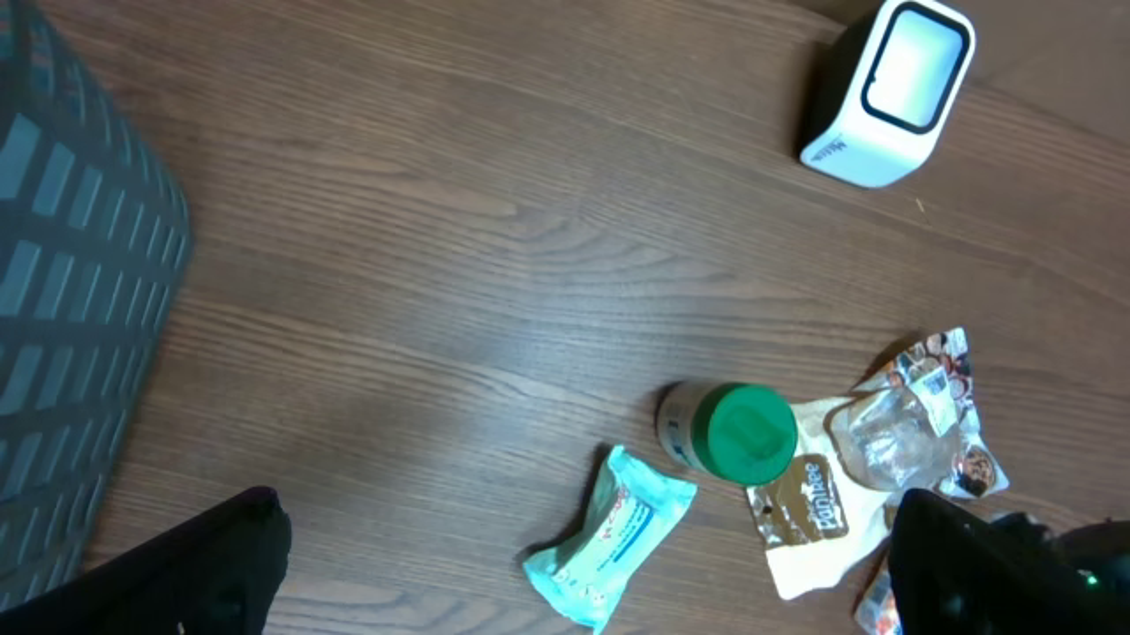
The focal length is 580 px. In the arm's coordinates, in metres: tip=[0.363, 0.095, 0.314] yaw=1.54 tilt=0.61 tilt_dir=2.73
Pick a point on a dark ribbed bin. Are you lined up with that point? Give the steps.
Dark ribbed bin: at (96, 239)
Spot straight below the gripper: (449, 410)
Gap right in the picture ≈ -0.164 m
Gap up in the picture ≈ 0.083 m
Picture right, in the arm's axes = (cos(yaw), sin(yaw)) = (cos(1.54), sin(1.54)) = (0.031, 1.000)
Picture up, in the arm's axes = (-sin(yaw), cos(yaw)) = (-1.000, 0.031)
Move = gap right × picture right + gap up × picture up = -0.164 × (0.031, 1.000) + 0.083 × (-1.000, 0.031) = (-0.088, -0.161) m
Target = tip + move = (0.363, 0.095) + (-0.088, -0.161) = (0.275, -0.066) m
Length of the move = √((-0.088)² + (-0.161)²) = 0.183 m
Lined up (within 0.02 m)? 0.183 ≥ 0.02, so no
